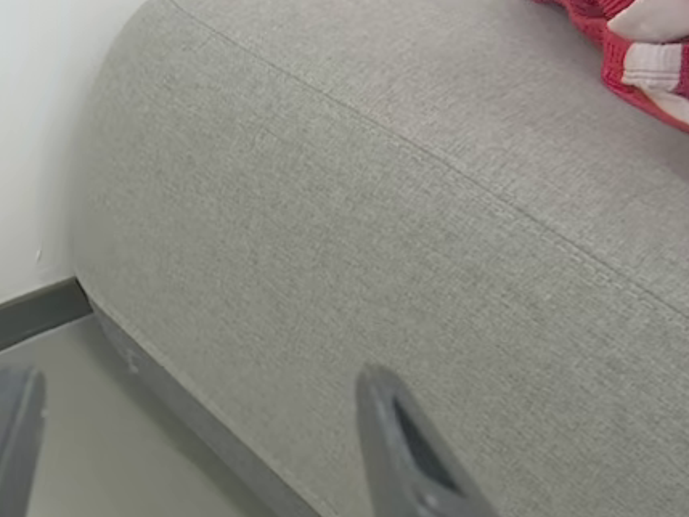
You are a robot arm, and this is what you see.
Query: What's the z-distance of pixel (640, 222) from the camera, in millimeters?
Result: 381
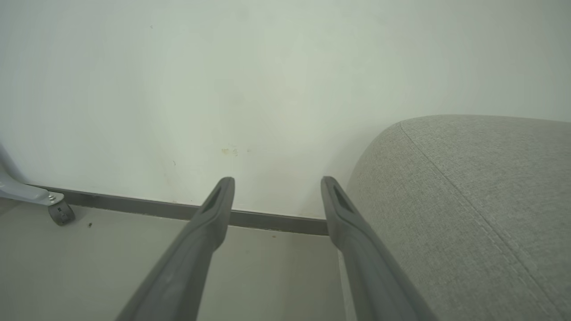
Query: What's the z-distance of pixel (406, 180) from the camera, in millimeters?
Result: 217
